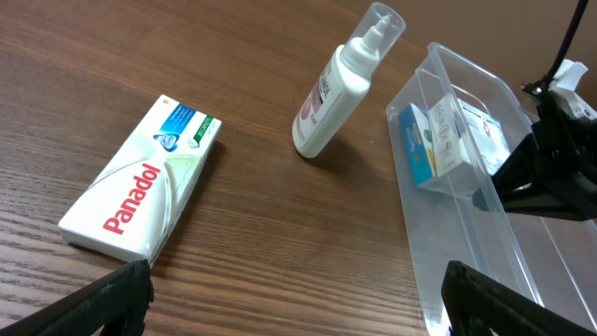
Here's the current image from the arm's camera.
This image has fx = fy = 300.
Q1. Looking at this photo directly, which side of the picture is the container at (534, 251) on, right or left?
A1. right

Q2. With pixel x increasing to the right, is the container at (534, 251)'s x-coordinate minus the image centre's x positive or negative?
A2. positive

